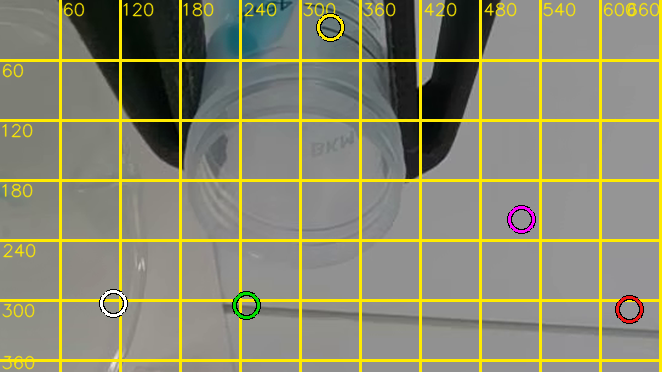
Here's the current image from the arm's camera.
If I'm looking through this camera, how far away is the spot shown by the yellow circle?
Measured from the camera, the spot shown by the yellow circle is 113mm away.
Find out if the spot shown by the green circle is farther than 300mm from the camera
Yes
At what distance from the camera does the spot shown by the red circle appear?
The camera's distance to the spot shown by the red circle comes out to 410mm.
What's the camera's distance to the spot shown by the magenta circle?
In camera coordinates, the spot shown by the magenta circle has a depth of 402mm.
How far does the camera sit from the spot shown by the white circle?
The spot shown by the white circle lies at roughly 377mm from the camera.
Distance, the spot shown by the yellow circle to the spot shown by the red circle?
Measured in 3D, the distance from the spot shown by the yellow circle to the spot shown by the red circle is 346mm.
